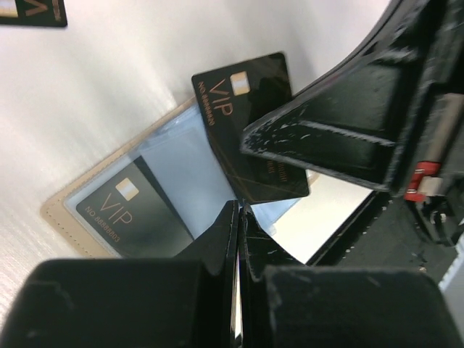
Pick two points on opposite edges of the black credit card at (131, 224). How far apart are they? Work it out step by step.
Physical span ≈ 4.1 cm
Endpoints: (108, 242), (167, 198)
Span in the image = √((167 − 108)² + (242 − 198)²) = 74 px
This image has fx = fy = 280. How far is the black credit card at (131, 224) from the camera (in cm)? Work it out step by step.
Depth = focal length × physical span / span in the image = 280 × 4.1 / 74 = 15.5 cm
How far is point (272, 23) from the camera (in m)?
0.205
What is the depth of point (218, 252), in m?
0.084
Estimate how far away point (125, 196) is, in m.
0.163
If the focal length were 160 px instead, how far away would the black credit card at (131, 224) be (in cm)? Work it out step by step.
Depth = focal length × physical span / span in the image = 160 × 4.1 / 74 = 8.9 cm
